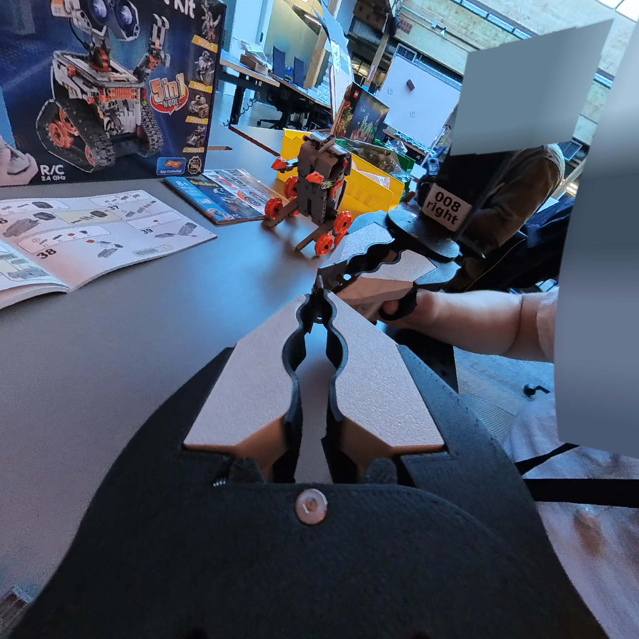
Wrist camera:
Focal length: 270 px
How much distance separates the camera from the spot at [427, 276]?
About 19.8 cm.
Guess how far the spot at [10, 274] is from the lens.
About 19.0 cm.
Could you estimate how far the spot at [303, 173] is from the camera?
About 39.8 cm.
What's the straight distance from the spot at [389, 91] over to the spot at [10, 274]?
About 421.5 cm.
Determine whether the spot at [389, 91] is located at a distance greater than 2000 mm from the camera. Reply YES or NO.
YES.
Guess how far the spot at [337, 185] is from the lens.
About 39.5 cm.
